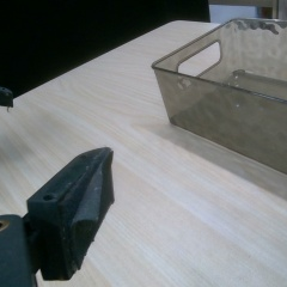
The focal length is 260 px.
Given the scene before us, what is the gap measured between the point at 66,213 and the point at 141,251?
0.154 metres

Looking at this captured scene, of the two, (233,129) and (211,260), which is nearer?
(211,260)

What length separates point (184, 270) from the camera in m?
0.184

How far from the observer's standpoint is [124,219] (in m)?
0.236

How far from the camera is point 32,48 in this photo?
3.064 ft

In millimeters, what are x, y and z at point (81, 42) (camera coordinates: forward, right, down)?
(1063, -234, -395)

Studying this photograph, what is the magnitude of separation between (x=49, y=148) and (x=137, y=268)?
214 millimetres

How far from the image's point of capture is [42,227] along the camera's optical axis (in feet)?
0.228

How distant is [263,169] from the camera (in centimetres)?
22.4

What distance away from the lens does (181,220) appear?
8.49 inches

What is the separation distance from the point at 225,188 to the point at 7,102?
28.8 cm

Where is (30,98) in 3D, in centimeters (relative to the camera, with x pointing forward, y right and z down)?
(50.2, -19.8, -8.0)

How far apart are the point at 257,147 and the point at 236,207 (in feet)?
0.185

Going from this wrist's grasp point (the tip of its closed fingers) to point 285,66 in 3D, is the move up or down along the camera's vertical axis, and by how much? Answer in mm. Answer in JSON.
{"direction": "up", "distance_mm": 106}

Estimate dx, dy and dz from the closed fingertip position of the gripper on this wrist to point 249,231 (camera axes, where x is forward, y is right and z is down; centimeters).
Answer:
(7.8, 5.3, 6.1)

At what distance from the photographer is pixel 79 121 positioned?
0.390 metres

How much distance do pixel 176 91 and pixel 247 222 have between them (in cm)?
14.4

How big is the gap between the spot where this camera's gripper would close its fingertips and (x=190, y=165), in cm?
15.0

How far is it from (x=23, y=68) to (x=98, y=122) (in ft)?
2.251

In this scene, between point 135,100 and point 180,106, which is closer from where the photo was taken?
point 180,106

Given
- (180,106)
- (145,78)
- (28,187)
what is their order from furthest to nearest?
1. (145,78)
2. (28,187)
3. (180,106)

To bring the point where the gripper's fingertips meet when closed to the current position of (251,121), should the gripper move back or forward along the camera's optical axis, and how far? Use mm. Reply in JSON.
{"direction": "forward", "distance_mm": 94}

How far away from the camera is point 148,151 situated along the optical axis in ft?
0.965

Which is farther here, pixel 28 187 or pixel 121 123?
pixel 121 123

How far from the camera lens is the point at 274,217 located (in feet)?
0.620

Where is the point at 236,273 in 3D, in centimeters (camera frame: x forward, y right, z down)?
(17.0, 6.3, 8.9)

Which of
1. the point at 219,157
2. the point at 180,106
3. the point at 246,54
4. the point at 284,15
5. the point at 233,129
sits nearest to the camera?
the point at 233,129
